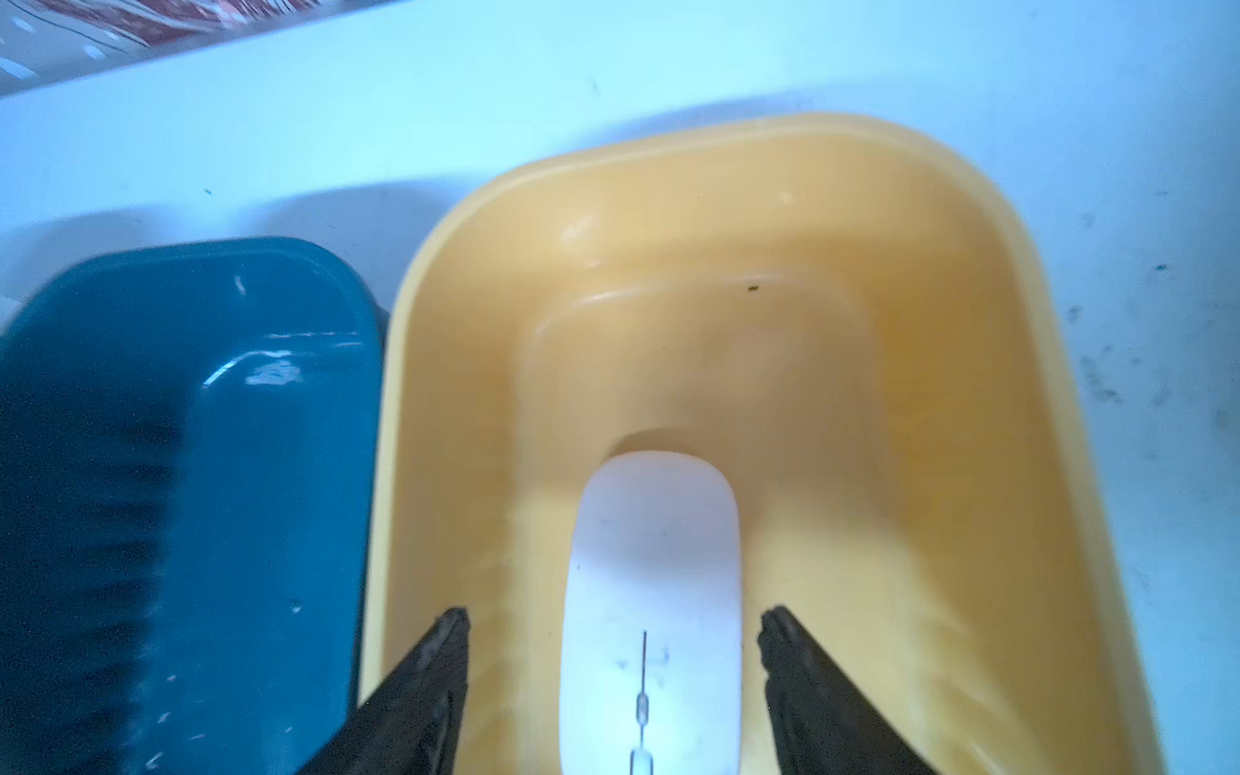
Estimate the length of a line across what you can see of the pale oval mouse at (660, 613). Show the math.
Physical size ≈ 5.5 cm
Edge pixels: (564, 612), (742, 614)
Apparent size = √((742 - 564)² + (614 - 612)²) = 178 px
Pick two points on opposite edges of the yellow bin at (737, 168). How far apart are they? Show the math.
Physical size ≈ 16.5 cm
Edge pixels: (379, 444), (1085, 444)
Apparent size = 1085 - 379 = 706 px
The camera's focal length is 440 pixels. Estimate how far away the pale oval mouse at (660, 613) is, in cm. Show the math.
Depth = focal length × physical size / apparent size = 440 × 5.5 / 178 = 13.6 cm
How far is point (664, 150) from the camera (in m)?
0.122
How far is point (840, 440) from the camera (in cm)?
15.7
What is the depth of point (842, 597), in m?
0.147
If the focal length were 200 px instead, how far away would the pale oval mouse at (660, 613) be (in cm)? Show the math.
Depth = focal length × physical size / apparent size = 200 × 5.5 / 178 = 6.2 cm
